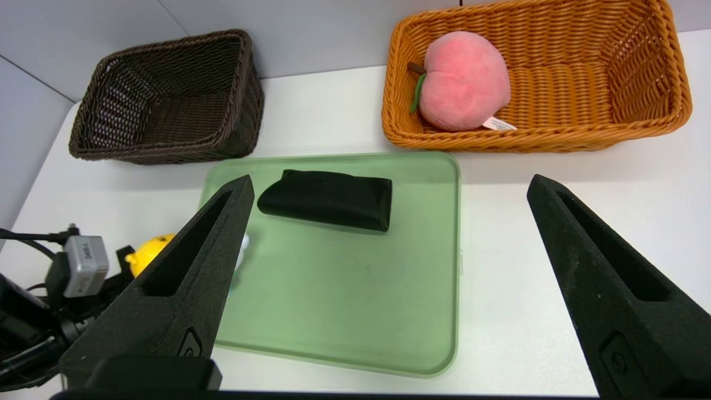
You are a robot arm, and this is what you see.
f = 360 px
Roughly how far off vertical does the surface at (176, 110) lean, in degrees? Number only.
89
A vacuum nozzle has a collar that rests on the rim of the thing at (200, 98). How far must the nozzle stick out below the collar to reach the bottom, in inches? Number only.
4
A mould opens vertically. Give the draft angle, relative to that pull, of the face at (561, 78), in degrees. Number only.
88
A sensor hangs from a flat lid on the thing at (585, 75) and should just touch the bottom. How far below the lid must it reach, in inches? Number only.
3
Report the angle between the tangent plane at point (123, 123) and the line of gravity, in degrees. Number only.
14
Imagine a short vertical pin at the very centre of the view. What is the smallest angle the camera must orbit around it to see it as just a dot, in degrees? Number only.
29
